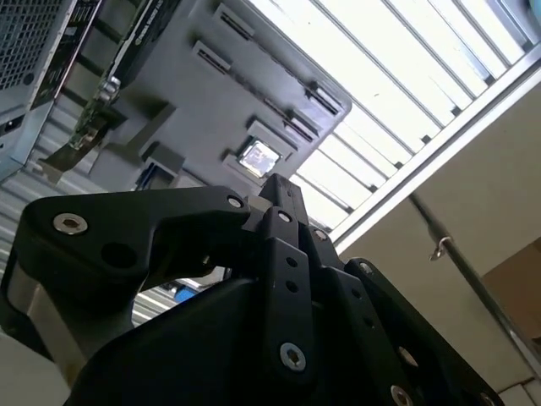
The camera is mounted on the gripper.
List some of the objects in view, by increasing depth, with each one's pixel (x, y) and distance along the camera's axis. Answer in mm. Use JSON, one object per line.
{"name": "metal computer case", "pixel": [40, 41], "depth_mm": 247}
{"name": "blue plastic object", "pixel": [185, 293], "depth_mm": 271}
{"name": "metal rod", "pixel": [101, 26], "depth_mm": 310}
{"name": "metal rod", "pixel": [483, 35], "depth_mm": 314}
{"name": "gray plastic tray", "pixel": [226, 71], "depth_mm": 316}
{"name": "metal rod", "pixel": [467, 47], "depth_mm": 320}
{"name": "metal rod", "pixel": [431, 52], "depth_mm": 322}
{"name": "metal rod", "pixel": [93, 68], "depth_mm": 329}
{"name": "metal rod", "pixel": [67, 92], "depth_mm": 342}
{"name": "metal rod", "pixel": [328, 195], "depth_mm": 408}

